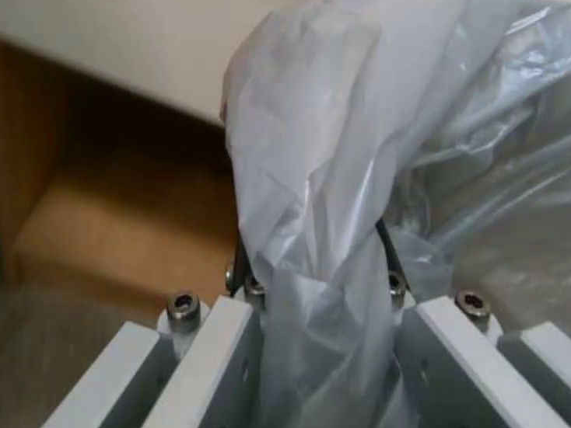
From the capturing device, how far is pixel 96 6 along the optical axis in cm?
27.9

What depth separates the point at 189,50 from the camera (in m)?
0.297

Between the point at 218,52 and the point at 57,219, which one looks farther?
the point at 57,219

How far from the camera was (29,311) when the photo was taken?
0.463m

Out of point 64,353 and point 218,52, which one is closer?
point 218,52

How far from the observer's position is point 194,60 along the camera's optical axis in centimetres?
30.2

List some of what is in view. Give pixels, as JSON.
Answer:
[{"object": "garbage bag", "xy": [330, 220]}]

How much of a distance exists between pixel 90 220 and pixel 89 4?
0.272 metres

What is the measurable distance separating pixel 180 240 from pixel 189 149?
15.0cm

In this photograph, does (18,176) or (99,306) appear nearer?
(18,176)

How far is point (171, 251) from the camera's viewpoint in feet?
1.708

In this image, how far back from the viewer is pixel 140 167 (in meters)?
0.574

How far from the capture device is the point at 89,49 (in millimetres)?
297

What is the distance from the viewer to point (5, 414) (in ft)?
1.319

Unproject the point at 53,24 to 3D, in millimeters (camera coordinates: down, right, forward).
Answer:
(-114, -185, 286)

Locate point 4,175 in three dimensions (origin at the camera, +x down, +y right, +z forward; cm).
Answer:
(-2.9, -29.2, 37.5)

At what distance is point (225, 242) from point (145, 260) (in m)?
0.117

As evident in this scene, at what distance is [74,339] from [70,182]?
0.527 ft
